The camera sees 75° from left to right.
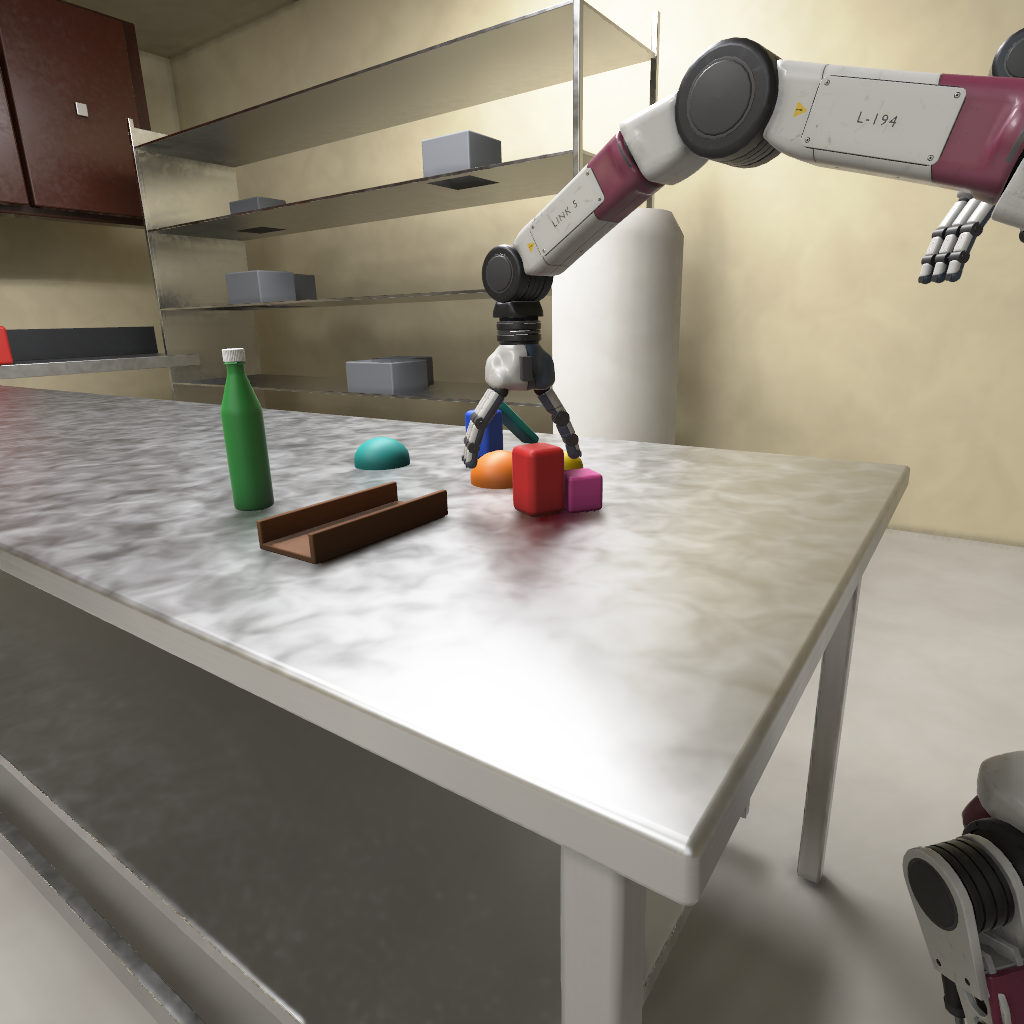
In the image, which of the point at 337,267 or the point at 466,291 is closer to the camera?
the point at 466,291

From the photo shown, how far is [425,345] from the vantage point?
16.290ft

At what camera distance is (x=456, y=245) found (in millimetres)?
4584

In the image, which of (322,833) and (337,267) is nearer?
(322,833)

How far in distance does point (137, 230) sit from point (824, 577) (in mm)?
6840

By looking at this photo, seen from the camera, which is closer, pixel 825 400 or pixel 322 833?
pixel 322 833

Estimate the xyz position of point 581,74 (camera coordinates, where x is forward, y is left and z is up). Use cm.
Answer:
(250.2, -26.4, 165.9)

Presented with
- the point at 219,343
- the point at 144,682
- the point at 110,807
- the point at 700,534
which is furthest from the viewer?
the point at 219,343

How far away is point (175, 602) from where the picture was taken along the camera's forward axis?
2.042ft

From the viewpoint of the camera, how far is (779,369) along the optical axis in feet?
11.713

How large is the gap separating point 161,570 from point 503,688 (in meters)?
0.446

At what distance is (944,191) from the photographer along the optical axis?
2.985m

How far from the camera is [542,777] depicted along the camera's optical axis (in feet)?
1.222

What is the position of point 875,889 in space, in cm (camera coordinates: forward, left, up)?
(130.4, -71.8, -74.6)

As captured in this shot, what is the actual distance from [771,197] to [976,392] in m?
1.385

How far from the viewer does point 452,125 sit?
4.371 meters

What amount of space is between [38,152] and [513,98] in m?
3.133

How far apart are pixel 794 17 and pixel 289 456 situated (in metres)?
3.417

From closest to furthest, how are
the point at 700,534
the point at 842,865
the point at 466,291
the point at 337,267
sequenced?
the point at 700,534 < the point at 842,865 < the point at 466,291 < the point at 337,267

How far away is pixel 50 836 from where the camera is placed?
1496 millimetres

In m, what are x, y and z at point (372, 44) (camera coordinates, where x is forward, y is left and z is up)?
(4.581, 0.969, 3.246)

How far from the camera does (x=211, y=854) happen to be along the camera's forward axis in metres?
1.002

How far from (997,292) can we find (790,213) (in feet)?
3.319
